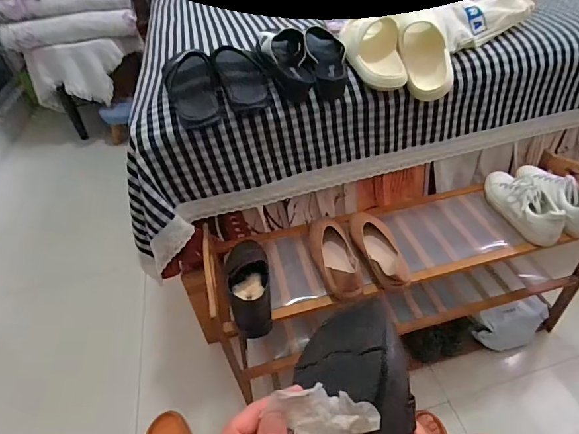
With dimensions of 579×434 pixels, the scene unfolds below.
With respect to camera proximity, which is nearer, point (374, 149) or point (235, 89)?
point (235, 89)

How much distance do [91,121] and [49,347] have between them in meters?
1.20

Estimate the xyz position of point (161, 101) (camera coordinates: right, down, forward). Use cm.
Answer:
(-25.8, -23.5, 78.9)

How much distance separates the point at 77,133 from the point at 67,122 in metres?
0.13

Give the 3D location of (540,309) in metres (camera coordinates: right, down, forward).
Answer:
(0.701, 0.258, 1.010)

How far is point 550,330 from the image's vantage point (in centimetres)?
105.4

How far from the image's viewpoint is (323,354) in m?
0.34

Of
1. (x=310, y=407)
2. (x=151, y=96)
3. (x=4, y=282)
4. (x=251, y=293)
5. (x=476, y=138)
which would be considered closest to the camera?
(x=310, y=407)

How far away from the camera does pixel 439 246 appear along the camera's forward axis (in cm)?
82.3

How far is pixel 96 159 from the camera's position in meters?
2.19

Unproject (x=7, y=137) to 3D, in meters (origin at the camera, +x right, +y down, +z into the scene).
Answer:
(-1.465, -0.416, 2.078)

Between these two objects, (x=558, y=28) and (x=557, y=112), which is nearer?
(x=558, y=28)

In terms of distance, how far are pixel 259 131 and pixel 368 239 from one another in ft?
1.05

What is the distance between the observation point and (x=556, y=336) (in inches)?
41.41

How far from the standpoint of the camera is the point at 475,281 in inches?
37.56

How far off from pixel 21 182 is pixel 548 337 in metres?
2.26

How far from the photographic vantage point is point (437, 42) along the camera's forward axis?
75.8 cm

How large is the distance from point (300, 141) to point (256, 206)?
0.17 meters

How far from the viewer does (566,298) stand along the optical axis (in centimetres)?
97.0

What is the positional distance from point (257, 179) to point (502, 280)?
0.67 m

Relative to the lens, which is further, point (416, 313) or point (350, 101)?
point (416, 313)

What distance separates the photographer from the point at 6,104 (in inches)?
91.04

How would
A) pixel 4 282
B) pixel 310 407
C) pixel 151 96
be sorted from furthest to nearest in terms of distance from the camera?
pixel 4 282 > pixel 151 96 > pixel 310 407
